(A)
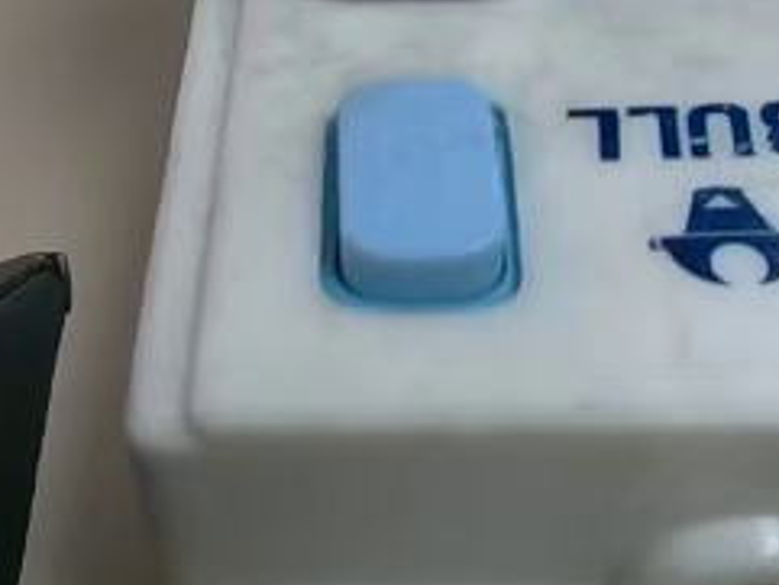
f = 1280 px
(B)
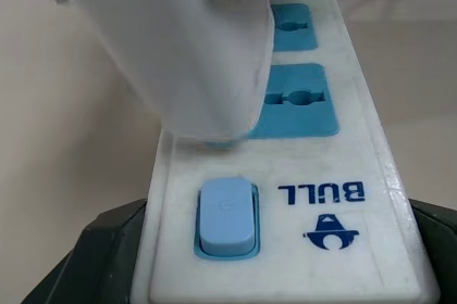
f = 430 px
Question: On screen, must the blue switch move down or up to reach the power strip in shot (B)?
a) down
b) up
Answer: a

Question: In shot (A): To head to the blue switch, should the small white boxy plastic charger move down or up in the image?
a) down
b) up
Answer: b

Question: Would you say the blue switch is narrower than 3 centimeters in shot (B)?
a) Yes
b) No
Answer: a

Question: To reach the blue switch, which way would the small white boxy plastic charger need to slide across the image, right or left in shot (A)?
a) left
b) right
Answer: a

